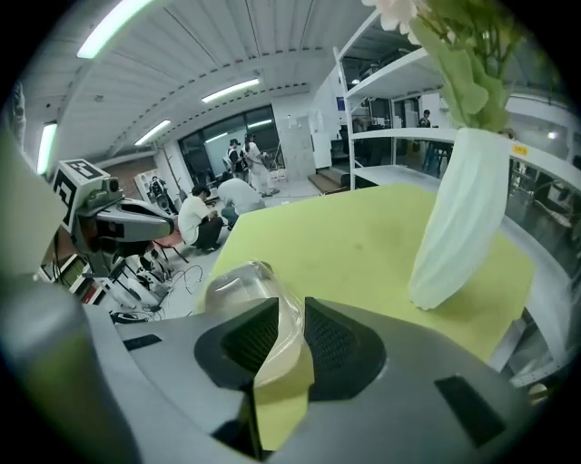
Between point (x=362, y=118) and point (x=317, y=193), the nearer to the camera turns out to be point (x=317, y=193).
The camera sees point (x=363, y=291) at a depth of 0.19 metres.
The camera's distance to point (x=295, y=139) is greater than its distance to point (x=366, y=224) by 3.15 metres.
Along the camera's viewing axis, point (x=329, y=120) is 3.46 metres out.
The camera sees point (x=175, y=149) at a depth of 3.49 metres.
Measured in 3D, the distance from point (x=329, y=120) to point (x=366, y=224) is 4.70 metres.
